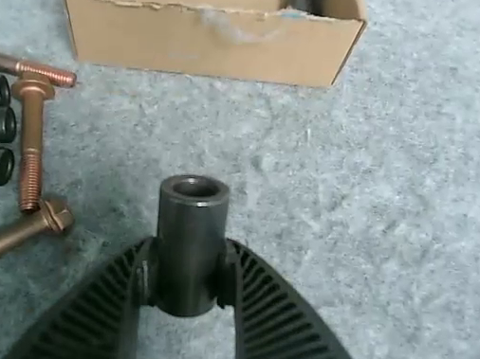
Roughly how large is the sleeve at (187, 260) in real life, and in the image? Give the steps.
Real size: about 4.2 cm
Edges: (183, 316), (195, 174)
Apparent size = sqrt((195 - 183)^2 + (316 - 174)^2) = 143 px
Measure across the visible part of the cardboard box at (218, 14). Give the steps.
Real size: about 15.4 cm
Edges: (67, 14), (364, 14)
Apparent size = 364 - 67 = 297 px
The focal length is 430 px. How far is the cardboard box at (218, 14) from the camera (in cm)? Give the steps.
Distance from the camera = focal length * real size / apparent size = 430 * 15.4 / 297 = 22.3 cm
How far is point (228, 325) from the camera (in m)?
0.182
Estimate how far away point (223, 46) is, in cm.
23.4
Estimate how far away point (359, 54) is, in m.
0.282
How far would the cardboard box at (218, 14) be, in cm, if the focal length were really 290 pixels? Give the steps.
Distance from the camera = focal length * real size / apparent size = 290 * 15.4 / 297 = 15.0 cm
